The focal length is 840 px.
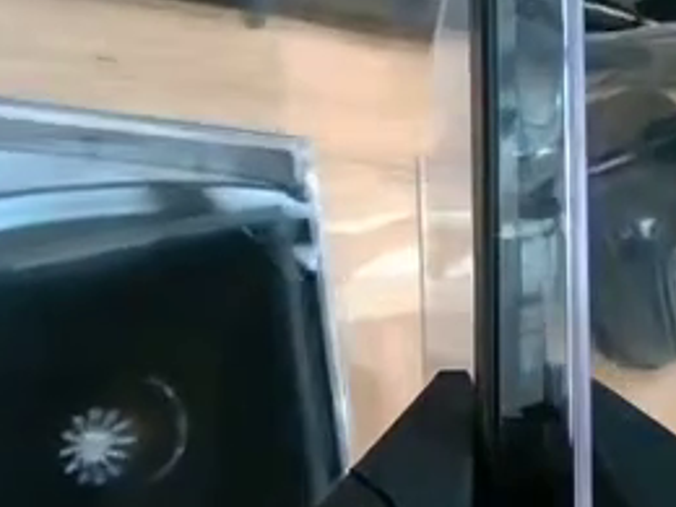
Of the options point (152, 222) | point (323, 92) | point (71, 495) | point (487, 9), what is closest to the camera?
point (487, 9)

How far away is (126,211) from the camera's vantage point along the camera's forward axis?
223mm

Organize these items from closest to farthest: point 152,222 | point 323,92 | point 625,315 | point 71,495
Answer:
1. point 71,495
2. point 152,222
3. point 323,92
4. point 625,315

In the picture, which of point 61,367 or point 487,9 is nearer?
point 487,9

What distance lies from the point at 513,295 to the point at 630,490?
0.076 feet

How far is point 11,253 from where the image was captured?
0.658 feet

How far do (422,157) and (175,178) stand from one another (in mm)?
105

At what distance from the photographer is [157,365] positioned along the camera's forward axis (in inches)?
8.53

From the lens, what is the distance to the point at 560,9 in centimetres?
8.5

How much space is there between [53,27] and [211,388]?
0.336 ft

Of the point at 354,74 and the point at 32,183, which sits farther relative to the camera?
the point at 354,74

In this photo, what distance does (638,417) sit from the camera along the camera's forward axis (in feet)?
0.283

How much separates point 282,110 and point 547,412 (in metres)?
0.199

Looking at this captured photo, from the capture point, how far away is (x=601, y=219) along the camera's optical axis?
331mm

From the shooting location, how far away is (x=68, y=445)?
0.197m

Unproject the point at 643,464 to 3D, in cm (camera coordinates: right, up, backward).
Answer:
(2.7, -1.9, -7.3)

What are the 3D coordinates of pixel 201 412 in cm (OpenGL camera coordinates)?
(-3.5, -4.1, -22.1)

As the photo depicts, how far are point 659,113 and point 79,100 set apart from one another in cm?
24.7

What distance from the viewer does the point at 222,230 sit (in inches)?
9.50

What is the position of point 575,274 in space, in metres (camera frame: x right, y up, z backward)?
(0.024, -0.002, -0.083)

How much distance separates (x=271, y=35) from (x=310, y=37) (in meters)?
0.017

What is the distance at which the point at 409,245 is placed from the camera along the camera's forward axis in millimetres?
292
